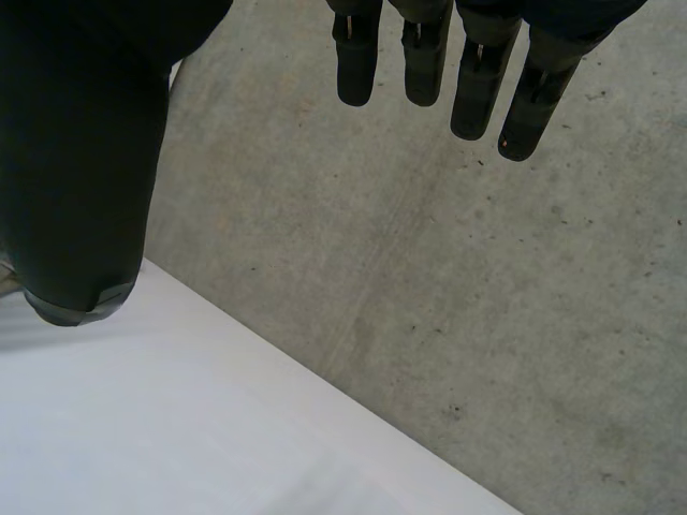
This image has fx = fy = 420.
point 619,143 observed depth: 57.2 cm
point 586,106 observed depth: 59.1 cm
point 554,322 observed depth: 58.8 cm
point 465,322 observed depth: 63.5 cm
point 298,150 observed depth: 76.5 cm
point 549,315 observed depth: 59.1 cm
